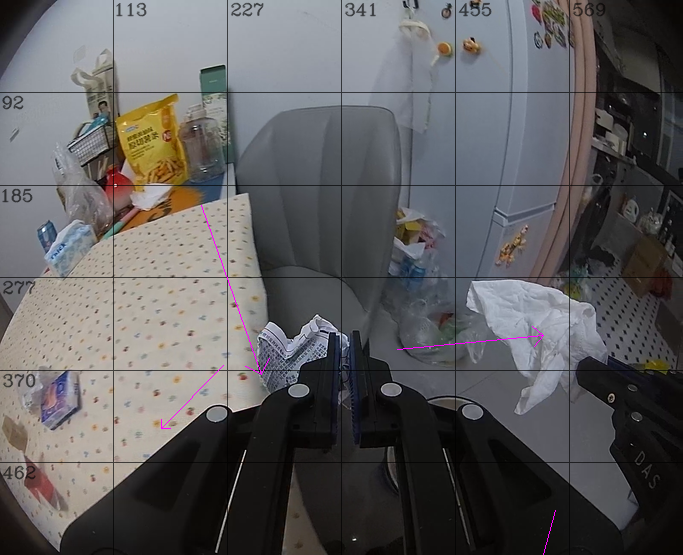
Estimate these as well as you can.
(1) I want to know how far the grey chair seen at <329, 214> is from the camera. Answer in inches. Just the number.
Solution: 26.9
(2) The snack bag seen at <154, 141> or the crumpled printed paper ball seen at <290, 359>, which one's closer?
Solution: crumpled printed paper ball
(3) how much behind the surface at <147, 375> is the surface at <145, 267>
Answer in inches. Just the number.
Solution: 5.6
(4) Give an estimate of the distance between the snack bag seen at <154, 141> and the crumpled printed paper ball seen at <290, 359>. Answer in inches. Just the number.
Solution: 30.5
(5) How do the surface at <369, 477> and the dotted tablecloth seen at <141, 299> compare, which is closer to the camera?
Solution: dotted tablecloth seen at <141, 299>
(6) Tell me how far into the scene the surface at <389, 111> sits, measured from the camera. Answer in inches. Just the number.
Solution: 20.7
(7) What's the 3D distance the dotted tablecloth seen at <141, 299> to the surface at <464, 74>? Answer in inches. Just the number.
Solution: 40.1
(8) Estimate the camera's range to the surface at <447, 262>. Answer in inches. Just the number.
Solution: 42.4
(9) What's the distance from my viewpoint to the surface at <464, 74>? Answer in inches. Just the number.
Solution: 24.0
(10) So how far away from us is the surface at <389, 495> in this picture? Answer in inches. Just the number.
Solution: 23.8
